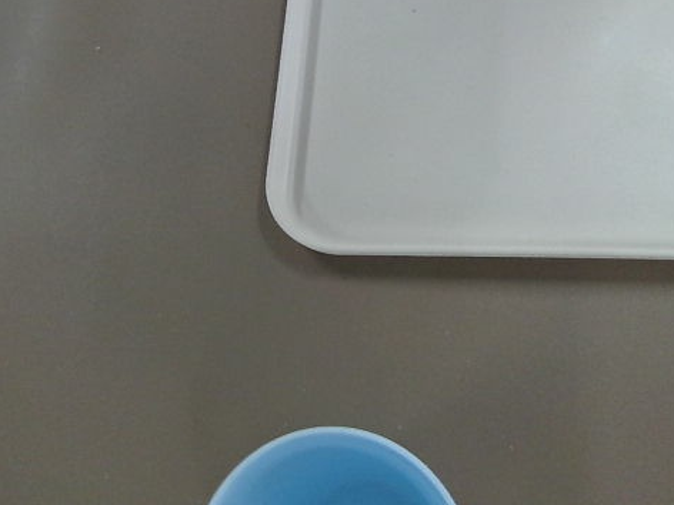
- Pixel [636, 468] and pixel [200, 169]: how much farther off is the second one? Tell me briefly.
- It's 71 millimetres deeper.
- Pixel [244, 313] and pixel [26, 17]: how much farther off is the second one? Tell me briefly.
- It's 76 millimetres deeper.
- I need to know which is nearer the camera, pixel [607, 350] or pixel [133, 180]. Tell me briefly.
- Pixel [607, 350] is nearer.
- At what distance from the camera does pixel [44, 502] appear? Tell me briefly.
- 278 millimetres, roughly.
